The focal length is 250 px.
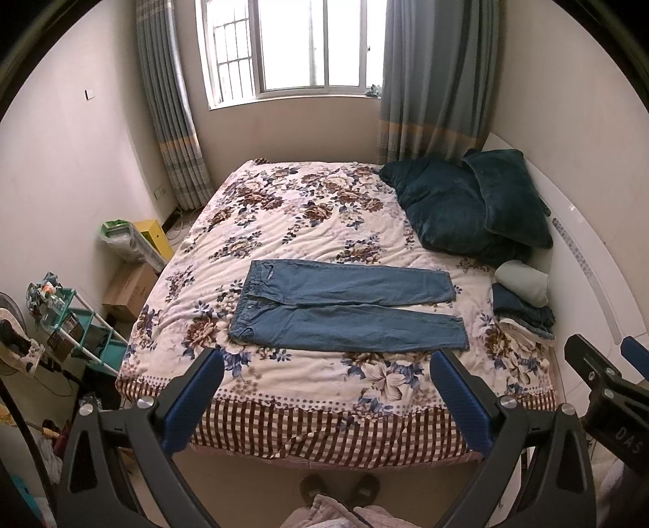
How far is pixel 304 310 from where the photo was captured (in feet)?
3.019

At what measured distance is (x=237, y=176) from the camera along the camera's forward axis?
1.654 metres

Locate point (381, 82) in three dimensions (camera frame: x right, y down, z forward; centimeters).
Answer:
(43.2, -152.5, 150.2)

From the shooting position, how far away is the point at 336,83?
156.5 cm

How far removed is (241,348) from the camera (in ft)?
2.680

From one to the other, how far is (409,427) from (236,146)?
2.315 meters

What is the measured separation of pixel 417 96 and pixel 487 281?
1.379 metres

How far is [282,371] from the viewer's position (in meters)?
0.765

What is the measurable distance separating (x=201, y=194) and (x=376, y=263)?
6.288 feet

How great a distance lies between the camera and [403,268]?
3.477 ft

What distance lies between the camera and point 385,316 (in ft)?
2.990

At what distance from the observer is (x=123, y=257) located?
4.559 ft

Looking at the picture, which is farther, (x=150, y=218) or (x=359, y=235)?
(x=150, y=218)

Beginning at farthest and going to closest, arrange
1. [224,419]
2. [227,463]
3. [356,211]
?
1. [356,211]
2. [227,463]
3. [224,419]

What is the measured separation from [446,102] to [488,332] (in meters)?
1.616

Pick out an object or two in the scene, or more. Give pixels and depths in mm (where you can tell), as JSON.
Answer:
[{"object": "floral bedspread", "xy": [308, 211], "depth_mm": 1332}, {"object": "teal rack", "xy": [77, 329]}, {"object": "cardboard box", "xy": [130, 288], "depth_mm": 1315}, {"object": "yellow box", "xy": [152, 235], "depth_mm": 1552}]

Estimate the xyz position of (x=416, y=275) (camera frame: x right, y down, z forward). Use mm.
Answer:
(392, -2, 1039)

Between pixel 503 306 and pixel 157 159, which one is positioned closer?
pixel 503 306
